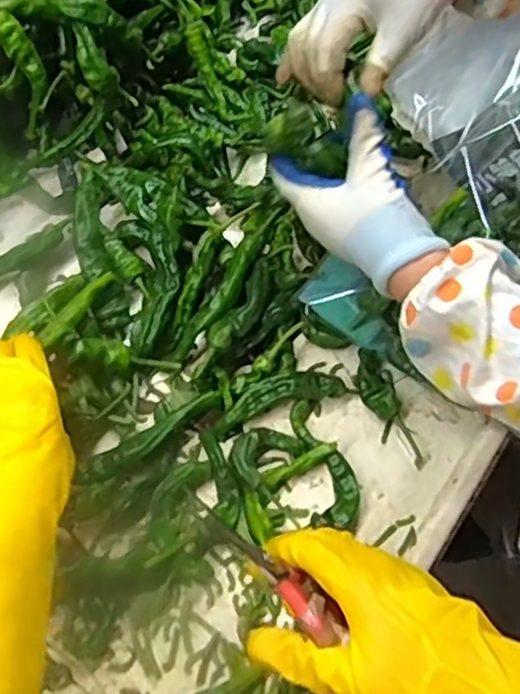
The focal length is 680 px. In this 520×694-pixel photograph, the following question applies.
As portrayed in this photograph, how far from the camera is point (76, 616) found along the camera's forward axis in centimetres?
51.8

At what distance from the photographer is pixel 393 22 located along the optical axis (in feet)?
1.561

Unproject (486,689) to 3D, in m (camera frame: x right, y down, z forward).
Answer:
(0.108, 0.162, 0.386)

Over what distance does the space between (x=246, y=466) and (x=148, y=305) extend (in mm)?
149

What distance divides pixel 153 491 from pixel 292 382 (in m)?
0.138

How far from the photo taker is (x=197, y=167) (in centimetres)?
60.0

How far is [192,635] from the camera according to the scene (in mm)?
530

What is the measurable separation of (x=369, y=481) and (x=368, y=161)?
26.1 centimetres

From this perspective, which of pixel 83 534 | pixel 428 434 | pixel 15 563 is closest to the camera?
pixel 15 563

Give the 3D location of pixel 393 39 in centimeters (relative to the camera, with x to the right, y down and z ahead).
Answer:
(10.0, -22.8, 47.9)

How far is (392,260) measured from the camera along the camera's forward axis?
462 millimetres

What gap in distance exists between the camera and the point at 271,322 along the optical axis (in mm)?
574

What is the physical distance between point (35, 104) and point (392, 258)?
32.9 cm

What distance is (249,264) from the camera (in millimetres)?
578

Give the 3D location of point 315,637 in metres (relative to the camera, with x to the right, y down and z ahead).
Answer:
(0.027, 0.153, 0.413)

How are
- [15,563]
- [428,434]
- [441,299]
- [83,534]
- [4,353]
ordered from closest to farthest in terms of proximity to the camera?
[15,563] < [441,299] < [4,353] < [83,534] < [428,434]

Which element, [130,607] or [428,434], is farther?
[428,434]

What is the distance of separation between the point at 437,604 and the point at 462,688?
39 millimetres

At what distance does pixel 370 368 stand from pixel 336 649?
232 millimetres

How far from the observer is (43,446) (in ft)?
1.441

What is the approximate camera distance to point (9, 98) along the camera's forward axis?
0.546 m

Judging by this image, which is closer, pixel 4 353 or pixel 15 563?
pixel 15 563

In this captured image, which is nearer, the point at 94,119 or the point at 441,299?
the point at 441,299
